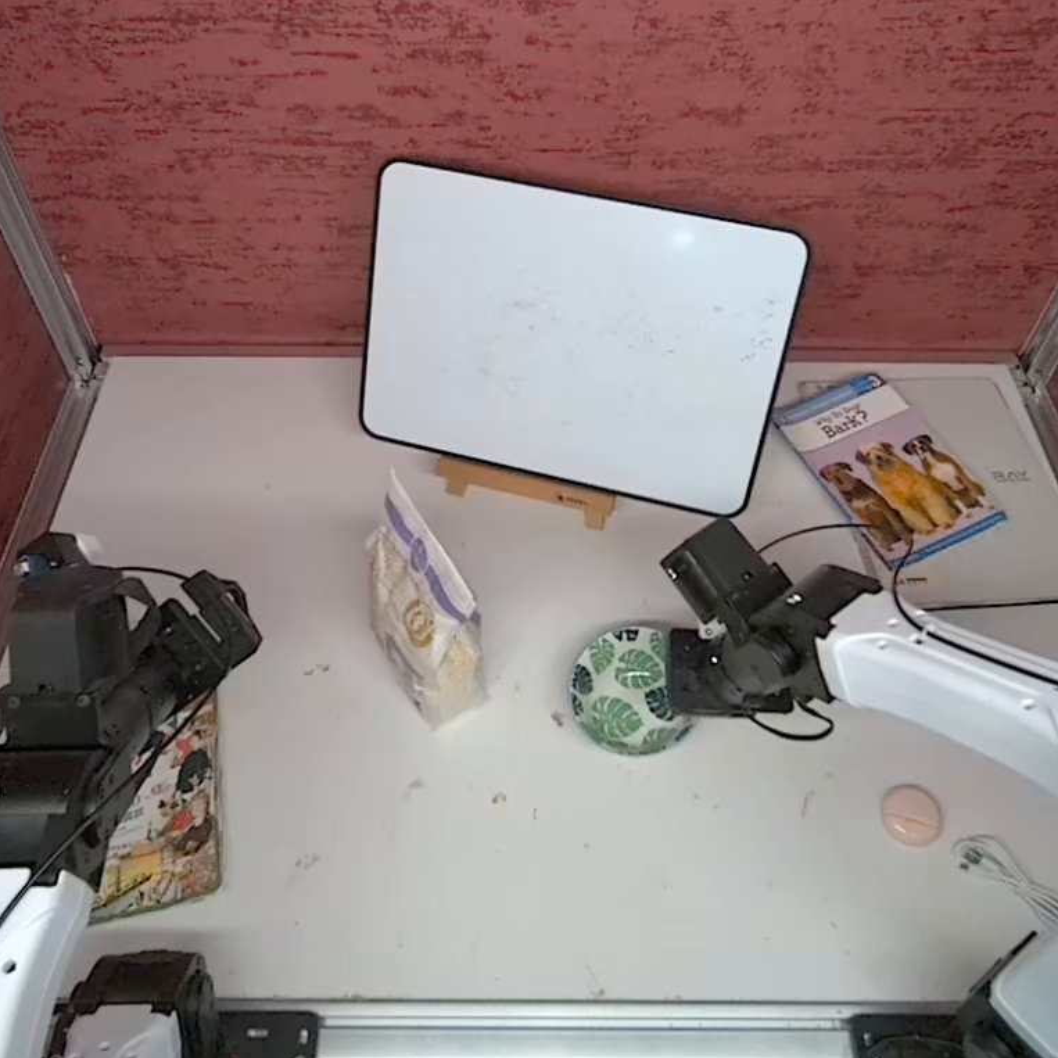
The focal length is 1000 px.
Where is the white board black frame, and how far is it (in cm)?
(637, 350), 98.3 cm
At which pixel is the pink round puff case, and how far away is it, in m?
(914, 814), 0.871 m
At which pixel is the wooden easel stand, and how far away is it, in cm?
(595, 506), 104.2 cm
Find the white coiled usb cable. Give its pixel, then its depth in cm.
(975, 852), 84.9 cm
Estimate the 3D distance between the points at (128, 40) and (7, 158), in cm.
19.8
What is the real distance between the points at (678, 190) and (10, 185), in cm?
70.9
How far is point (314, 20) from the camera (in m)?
0.940
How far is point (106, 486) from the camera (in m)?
1.114
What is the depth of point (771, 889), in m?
0.843
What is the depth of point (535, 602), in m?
1.013
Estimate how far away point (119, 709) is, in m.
0.588
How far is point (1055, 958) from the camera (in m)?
0.582
